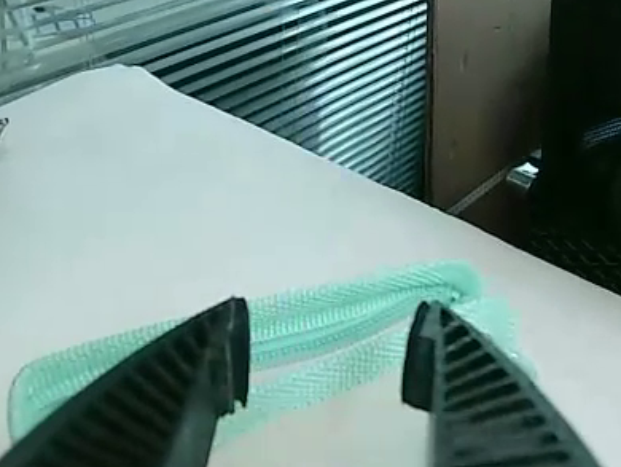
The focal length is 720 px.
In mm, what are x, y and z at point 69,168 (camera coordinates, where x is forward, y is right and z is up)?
(576, -196, 53)

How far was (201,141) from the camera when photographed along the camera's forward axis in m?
0.615

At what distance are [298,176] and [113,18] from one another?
0.876ft

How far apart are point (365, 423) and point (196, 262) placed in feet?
0.535

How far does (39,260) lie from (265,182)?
182 millimetres

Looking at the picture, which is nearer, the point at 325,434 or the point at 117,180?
the point at 325,434

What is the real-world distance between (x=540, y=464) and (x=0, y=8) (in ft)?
2.053

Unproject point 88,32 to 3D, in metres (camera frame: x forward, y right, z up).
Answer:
(0.672, -0.212, 0.192)

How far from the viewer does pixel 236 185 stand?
567 millimetres

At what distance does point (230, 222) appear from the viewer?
0.530 meters

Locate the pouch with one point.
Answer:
(467,287)

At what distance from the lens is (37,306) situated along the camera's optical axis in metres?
0.453

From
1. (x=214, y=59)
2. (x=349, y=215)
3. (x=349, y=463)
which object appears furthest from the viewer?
(x=214, y=59)

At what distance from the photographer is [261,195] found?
559mm

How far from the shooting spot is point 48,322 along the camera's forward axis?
0.441 m

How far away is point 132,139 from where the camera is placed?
2.002 feet

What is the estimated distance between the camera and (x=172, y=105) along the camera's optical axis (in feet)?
2.160

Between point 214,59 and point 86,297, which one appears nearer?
point 86,297
